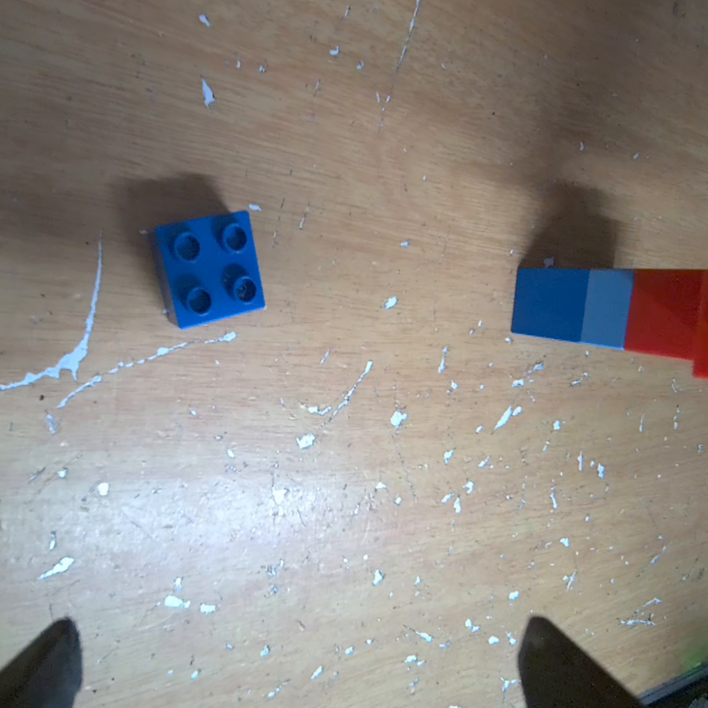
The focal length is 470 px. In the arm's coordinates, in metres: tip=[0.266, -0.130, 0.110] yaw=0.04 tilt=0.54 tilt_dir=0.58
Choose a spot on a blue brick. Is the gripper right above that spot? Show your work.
Blue brick: pixel (207, 263)
Where the gripper would land: (170, 463)
Offset right in the image ~ 0.011 m
Offset up in the image ~ 0.072 m
Image right, in the arm's axes = (cos(yaw), sin(yaw)) = (cos(0.04), sin(0.04)) = (0.999, 0.040)
Image up, in the arm's axes = (-sin(yaw), cos(yaw)) = (-0.040, 0.999)
Move = offset right * image right + offset up * image up = 0.011 * (0.999, 0.040) + 0.072 * (-0.040, 0.999) = (0.008, 0.072) m
Goal = tip + move = (0.266, -0.130) + (0.008, 0.072) = (0.274, -0.058) m
Distance to move = sqrt(0.008**2 + 0.072**2) = 0.072 m
Lined up (within 0.02 m)? 0.072 >= 0.02, so no
